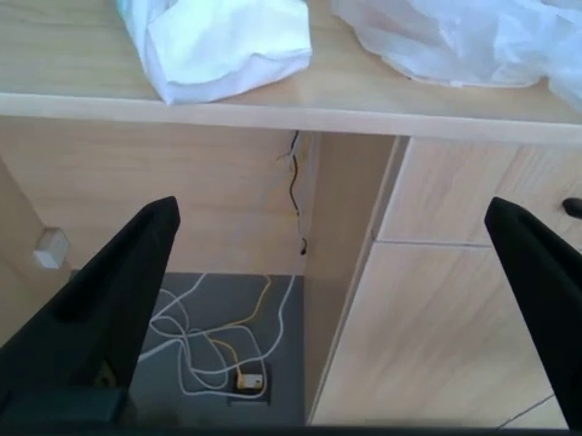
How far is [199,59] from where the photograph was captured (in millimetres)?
260

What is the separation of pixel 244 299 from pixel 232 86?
93.8 cm

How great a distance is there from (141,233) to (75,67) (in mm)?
278

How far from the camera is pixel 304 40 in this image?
27.4 cm

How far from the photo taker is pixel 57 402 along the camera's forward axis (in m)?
0.063

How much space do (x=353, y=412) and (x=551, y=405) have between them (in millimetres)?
399

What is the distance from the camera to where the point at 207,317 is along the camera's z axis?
1118mm

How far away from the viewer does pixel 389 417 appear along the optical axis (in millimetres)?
826

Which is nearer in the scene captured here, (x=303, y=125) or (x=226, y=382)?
(x=303, y=125)

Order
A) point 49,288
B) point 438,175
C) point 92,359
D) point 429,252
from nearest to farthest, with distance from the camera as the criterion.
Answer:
point 92,359 → point 438,175 → point 429,252 → point 49,288

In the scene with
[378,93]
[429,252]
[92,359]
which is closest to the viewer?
[92,359]

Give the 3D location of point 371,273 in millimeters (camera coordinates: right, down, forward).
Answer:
(93, 65, 455)

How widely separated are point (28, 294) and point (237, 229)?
54.9 cm

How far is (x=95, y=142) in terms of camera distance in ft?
2.811

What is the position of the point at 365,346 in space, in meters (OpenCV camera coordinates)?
(0.112, 0.195, 0.586)

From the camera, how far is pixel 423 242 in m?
0.423

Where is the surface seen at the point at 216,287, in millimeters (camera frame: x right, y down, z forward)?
(-219, 208, 1173)

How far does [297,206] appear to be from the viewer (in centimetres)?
96.3

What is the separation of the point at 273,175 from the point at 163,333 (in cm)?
54.7

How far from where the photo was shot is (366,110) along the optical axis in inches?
11.57

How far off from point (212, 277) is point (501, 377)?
0.801 m

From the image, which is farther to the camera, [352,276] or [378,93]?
[352,276]
